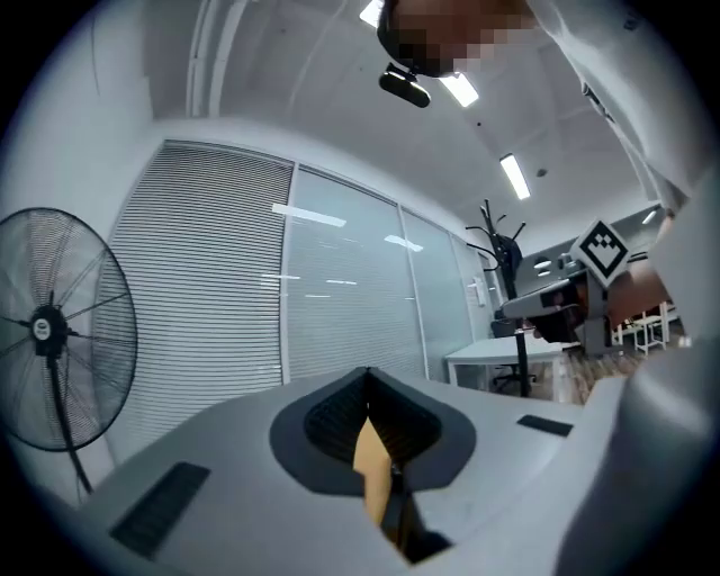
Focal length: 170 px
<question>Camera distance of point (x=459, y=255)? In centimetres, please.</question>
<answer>233</answer>
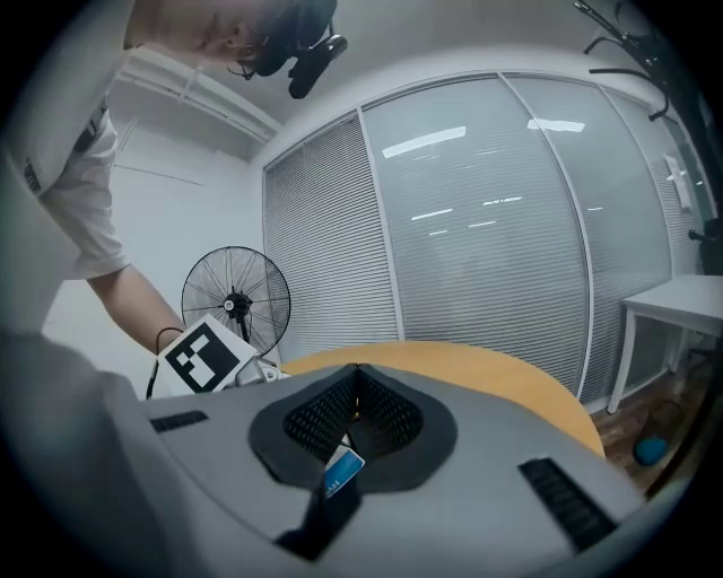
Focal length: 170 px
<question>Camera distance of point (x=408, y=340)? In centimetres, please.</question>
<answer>91</answer>
